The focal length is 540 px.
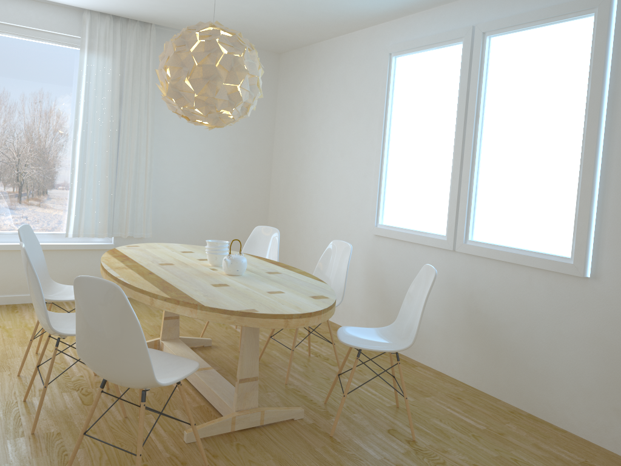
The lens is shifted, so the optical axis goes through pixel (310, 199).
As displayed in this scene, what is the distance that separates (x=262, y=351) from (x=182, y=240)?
7.22 feet

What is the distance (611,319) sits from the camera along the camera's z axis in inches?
114

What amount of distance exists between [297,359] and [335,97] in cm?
249

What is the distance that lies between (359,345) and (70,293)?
198 cm

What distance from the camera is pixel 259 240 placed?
4.52 metres

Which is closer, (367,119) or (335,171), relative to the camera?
(367,119)

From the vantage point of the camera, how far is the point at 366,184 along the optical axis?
15.4ft

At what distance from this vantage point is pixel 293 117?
5.79m

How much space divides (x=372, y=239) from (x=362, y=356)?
1.00 meters

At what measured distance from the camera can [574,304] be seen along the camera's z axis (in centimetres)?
308

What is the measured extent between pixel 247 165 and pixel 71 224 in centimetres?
192

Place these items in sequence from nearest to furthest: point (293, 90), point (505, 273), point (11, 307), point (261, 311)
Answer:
point (261, 311)
point (505, 273)
point (11, 307)
point (293, 90)

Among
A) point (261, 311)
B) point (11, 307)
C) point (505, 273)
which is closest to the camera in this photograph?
point (261, 311)

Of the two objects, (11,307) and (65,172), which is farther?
(65,172)

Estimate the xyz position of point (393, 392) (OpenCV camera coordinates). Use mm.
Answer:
(536, 1245, 3450)

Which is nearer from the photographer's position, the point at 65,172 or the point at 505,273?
the point at 505,273

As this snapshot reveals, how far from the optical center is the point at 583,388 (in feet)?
9.89

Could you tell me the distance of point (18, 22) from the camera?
467 centimetres

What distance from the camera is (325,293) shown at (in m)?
2.87

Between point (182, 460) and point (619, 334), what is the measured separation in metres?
2.32

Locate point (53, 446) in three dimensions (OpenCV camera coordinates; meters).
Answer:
(-1.19, 1.15, 2.50)

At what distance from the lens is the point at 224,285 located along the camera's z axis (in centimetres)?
288

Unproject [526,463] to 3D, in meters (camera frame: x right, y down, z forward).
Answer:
(1.07, 1.32, 2.67)
